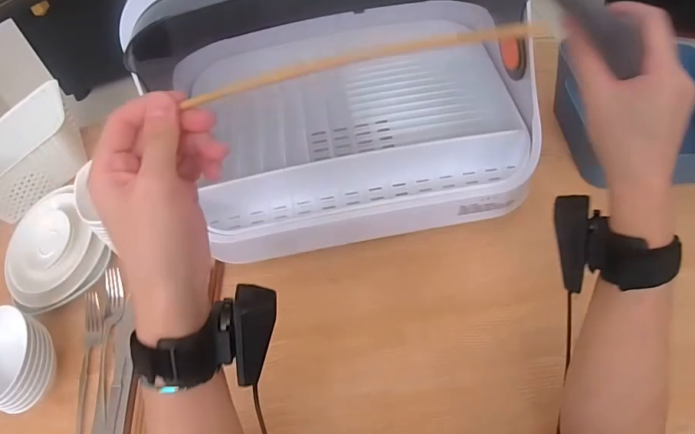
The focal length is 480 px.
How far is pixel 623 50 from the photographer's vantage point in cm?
23.1

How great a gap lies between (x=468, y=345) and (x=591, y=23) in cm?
29.4

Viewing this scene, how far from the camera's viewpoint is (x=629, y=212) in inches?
10.21

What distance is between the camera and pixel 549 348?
400 millimetres

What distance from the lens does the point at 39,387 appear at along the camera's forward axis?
379 millimetres

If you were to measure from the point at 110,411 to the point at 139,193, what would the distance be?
300mm

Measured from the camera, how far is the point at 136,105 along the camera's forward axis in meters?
0.255

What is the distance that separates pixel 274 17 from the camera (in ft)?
1.586

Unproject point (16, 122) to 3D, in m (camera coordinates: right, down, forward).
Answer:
(-0.460, -0.152, 0.540)

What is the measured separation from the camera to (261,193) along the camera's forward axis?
48.2 centimetres

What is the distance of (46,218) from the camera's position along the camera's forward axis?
52.1 centimetres

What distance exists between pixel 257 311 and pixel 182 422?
0.093 metres

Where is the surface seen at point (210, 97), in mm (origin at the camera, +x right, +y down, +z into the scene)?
(-79, -72, 264)

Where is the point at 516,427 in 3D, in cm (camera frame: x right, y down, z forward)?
(15.0, 17.9, 36.4)

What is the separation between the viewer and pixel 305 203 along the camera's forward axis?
476 mm

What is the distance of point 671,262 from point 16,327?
0.574m

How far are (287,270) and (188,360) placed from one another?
0.733 feet
